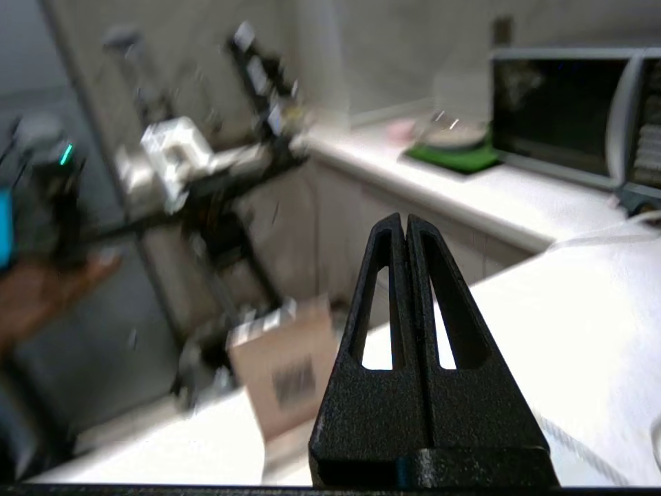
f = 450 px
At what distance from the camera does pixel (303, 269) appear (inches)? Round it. 75 in
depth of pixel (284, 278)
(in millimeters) 1890 mm
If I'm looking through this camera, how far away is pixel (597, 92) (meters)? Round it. 0.84 m
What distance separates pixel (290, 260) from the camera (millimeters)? 1875 mm
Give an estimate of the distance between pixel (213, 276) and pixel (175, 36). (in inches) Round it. 45 in
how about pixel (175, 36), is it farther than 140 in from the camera no
